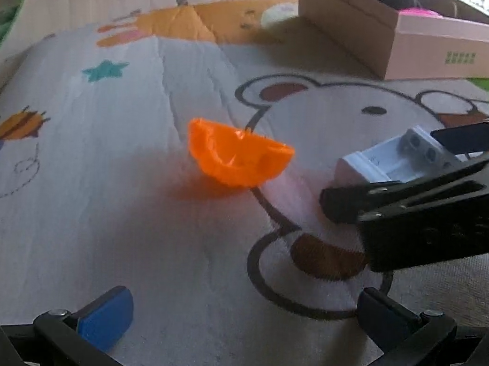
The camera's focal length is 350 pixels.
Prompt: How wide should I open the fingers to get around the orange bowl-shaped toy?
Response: 32 millimetres

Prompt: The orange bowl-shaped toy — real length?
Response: 54 millimetres

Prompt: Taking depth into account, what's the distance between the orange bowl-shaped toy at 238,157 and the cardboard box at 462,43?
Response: 280 millimetres

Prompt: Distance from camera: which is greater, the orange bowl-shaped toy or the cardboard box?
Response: The cardboard box

